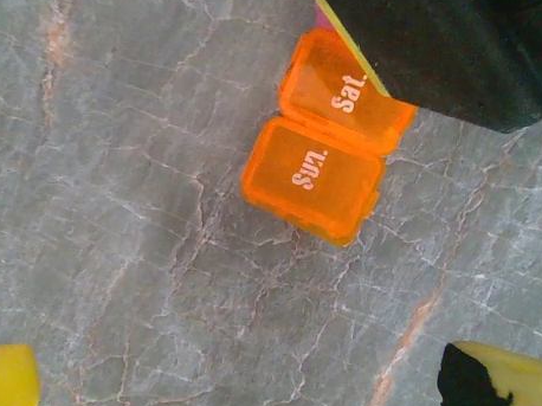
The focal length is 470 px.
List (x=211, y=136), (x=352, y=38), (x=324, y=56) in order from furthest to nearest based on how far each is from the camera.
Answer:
(x=211, y=136) > (x=324, y=56) > (x=352, y=38)

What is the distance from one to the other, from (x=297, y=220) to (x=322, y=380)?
74 mm

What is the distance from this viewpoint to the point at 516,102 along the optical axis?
0.081 meters

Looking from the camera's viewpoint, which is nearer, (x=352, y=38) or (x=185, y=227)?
(x=352, y=38)

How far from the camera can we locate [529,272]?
0.573ft

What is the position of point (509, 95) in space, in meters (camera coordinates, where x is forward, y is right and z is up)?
(0.081, 0.040, 0.018)

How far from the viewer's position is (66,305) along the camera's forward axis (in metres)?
0.179

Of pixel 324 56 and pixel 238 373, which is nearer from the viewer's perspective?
pixel 324 56

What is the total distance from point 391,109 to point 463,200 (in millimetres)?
52

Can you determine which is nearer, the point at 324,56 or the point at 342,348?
the point at 324,56

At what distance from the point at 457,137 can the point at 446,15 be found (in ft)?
0.323

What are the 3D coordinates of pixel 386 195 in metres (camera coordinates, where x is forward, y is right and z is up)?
(0.171, 0.041, 0.003)

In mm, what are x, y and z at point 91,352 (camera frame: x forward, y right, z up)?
(182, -72, -60)

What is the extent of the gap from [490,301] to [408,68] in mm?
114

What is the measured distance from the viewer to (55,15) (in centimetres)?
16.3

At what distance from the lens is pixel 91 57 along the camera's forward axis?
165mm

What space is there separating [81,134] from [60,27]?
0.130 feet

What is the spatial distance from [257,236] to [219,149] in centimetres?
3.5

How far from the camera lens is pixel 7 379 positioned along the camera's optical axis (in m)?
0.080

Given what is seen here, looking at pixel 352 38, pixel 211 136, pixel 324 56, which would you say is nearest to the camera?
pixel 352 38

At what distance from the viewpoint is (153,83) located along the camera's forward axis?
166 millimetres

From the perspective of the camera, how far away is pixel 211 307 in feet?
0.585

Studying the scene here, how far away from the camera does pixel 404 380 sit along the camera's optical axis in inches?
7.13
